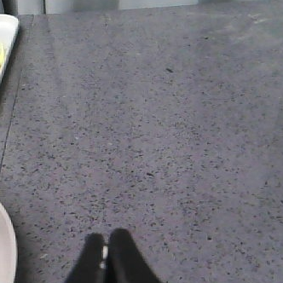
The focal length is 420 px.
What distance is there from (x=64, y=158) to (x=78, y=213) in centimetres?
6.7

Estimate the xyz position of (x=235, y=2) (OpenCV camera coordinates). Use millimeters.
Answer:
(140, -207, 650)

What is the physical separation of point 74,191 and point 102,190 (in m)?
0.022

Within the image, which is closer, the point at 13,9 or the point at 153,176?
the point at 153,176

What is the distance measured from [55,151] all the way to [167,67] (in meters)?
0.189

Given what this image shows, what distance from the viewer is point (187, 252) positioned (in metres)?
0.284

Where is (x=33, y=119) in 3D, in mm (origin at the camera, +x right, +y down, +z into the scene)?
(-106, -21, 404)

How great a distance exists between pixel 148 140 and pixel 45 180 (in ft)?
0.327

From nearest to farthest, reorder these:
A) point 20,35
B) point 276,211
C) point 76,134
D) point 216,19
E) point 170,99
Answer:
1. point 276,211
2. point 76,134
3. point 170,99
4. point 20,35
5. point 216,19

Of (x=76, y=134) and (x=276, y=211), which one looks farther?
(x=76, y=134)

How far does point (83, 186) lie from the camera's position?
1.090 feet

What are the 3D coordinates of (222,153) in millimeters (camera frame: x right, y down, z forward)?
(69, 11, 367)

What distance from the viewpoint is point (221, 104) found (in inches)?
16.93

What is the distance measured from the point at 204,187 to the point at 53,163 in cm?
12.7

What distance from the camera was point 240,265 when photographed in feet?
0.910

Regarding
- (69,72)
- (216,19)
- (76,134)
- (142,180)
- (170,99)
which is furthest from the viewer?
(216,19)

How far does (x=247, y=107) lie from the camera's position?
0.425 meters

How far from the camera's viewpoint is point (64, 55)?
51.4 centimetres

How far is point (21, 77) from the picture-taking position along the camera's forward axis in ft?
1.546

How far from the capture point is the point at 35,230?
0.295 meters

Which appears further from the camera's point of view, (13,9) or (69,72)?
(13,9)

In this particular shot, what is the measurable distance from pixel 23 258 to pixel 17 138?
0.137 metres

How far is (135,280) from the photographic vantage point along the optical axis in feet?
0.280
